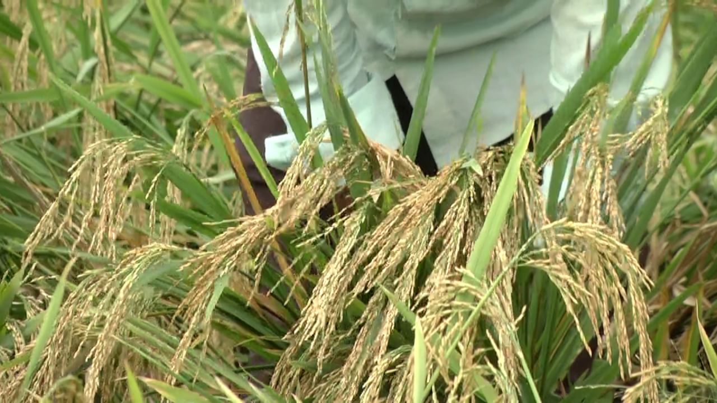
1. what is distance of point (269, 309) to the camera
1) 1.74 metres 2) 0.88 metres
1
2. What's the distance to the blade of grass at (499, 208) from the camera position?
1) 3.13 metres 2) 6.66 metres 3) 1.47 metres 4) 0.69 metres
3
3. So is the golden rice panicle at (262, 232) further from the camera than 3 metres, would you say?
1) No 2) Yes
1
